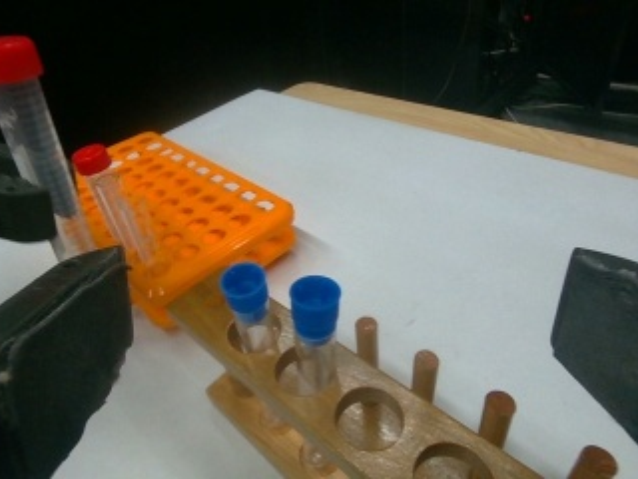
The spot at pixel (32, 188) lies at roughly 0.152 m from the camera.
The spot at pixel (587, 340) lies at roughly 0.080 m from the camera.
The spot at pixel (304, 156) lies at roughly 0.476 m from the camera.
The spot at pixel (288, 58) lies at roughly 1.519 m from the camera.
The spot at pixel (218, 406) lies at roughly 0.239 m from the camera.
